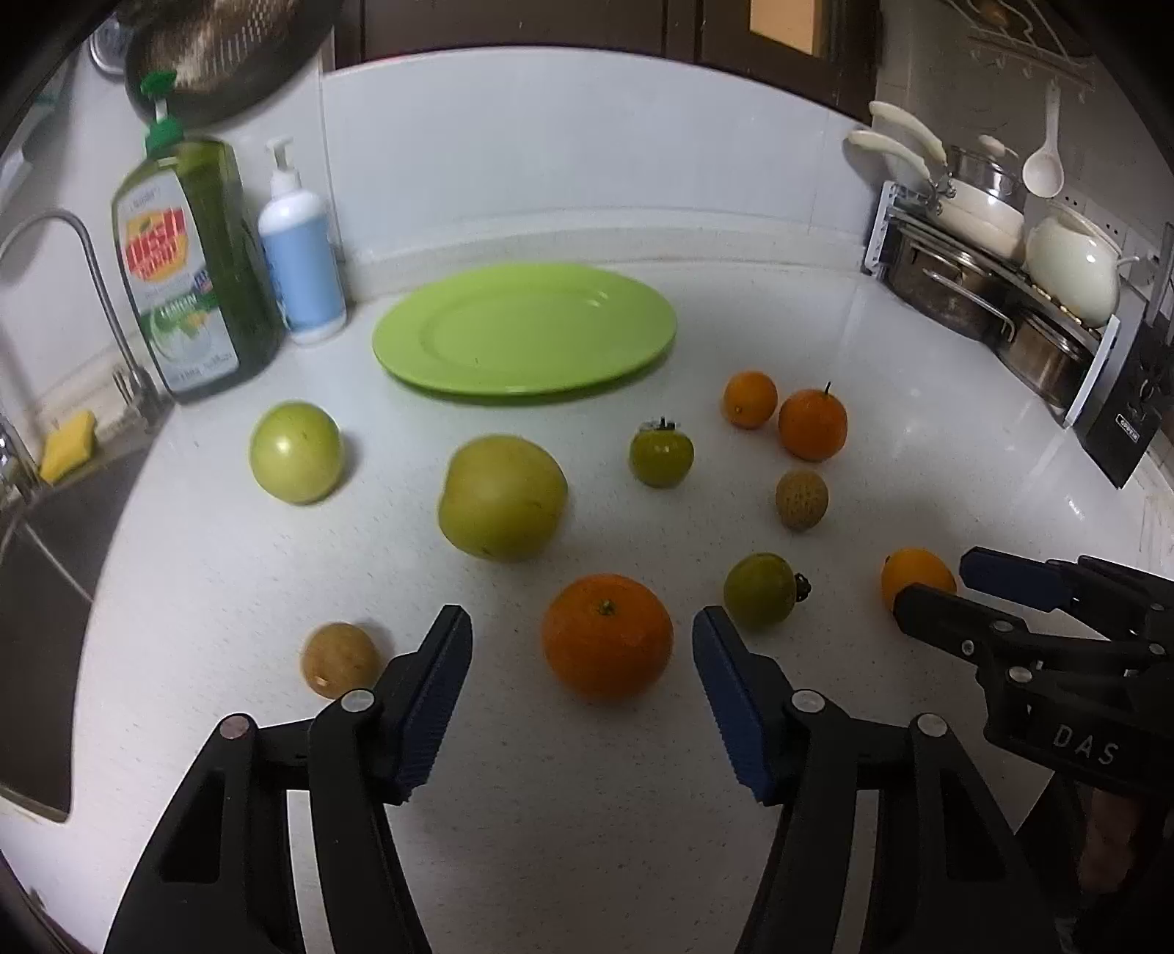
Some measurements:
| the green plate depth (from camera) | 12.5 inches |
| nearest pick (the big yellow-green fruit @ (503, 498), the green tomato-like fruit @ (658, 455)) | The big yellow-green fruit |
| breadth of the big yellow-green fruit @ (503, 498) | 1.7 inches |
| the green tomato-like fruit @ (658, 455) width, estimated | 1.2 inches |
